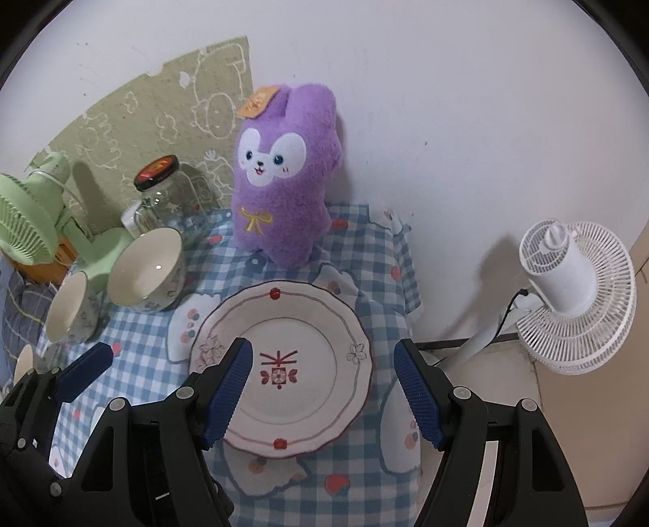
[INFO] the surface at x=514, y=170 depth estimate: 299mm
[INFO] the surface at x=437, y=194 depth estimate: 366mm
[INFO] the surface at x=513, y=389 depth estimate: 786mm
[INFO] the surface at x=252, y=269 depth estimate: 316mm
[INFO] the surface at x=134, y=308 depth estimate: 229mm
[INFO] the surface at x=461, y=247 depth estimate: 460mm
[INFO] the surface at x=262, y=360 range from camera: 245mm
